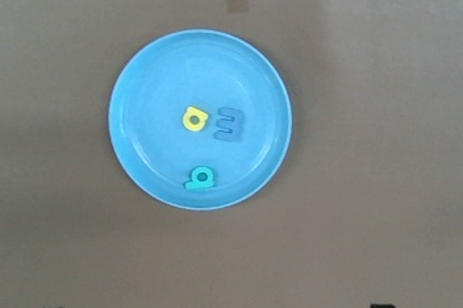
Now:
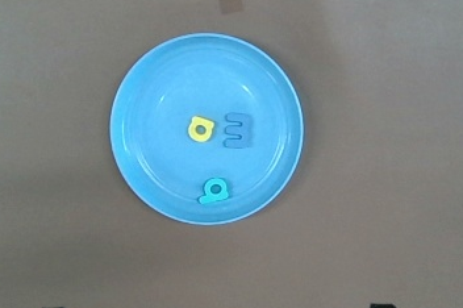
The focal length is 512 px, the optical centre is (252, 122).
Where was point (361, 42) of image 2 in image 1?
[355, 56]
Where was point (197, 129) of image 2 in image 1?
[192, 119]
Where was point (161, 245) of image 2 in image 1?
[144, 223]
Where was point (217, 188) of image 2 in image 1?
[204, 176]
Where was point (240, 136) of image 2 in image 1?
[230, 130]
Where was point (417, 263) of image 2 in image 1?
[381, 267]
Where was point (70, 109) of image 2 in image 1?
[72, 86]
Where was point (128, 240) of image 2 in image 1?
[114, 214]
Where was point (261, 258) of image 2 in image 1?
[236, 246]
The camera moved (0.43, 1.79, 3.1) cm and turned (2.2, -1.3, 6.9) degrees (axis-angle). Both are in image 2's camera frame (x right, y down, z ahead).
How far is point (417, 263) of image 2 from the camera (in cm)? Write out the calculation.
In image 1: (381, 267)
Lens distortion: small
Without the rotation = (381, 267) rotated by (-2.2, 1.3, -6.9) degrees = (413, 272)
Parallax in y = 272 - 263 = 9 px, too small to triangulate
Estimated depth ~ 56.3 cm
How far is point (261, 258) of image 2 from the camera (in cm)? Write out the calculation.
In image 1: (236, 246)
Lens distortion: small
Without the rotation = (236, 246) rotated by (-2.2, 1.3, -6.9) degrees = (264, 267)
Parallax in y = 267 - 258 = 9 px, too small to triangulate
Estimated depth ~ 56.0 cm
